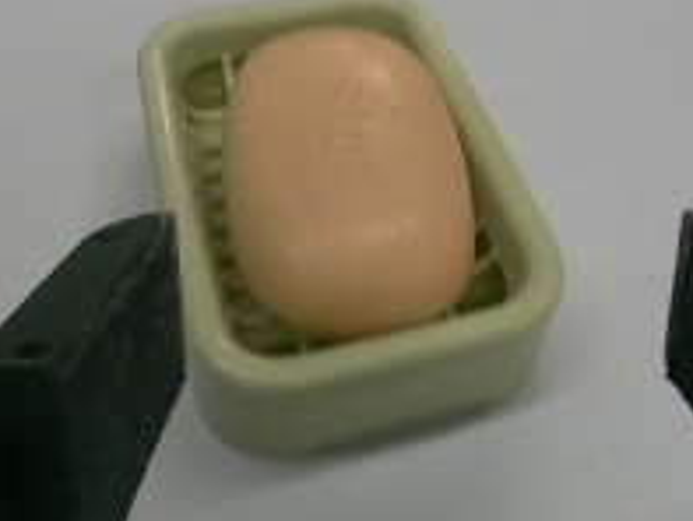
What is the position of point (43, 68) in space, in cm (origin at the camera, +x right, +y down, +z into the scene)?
(-9.8, -6.2, 24.5)

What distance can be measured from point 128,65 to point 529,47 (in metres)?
0.135

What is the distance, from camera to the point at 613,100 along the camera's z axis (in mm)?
245

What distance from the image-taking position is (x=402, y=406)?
0.171 meters

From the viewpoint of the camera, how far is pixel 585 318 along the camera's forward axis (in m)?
0.199

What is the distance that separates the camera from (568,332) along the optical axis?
19.7 cm

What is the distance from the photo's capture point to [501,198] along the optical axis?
0.182 meters

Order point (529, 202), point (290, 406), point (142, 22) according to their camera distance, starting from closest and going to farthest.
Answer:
point (290, 406), point (529, 202), point (142, 22)

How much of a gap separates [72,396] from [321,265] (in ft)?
0.320

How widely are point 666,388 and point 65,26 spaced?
21.8 centimetres

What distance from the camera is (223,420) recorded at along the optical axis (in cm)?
16.9

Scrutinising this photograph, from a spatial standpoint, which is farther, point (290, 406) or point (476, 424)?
point (476, 424)

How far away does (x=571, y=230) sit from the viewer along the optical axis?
215 mm

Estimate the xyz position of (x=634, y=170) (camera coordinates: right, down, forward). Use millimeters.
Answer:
(87, -27, 229)

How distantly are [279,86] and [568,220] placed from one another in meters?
0.092

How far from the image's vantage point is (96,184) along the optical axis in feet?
0.717
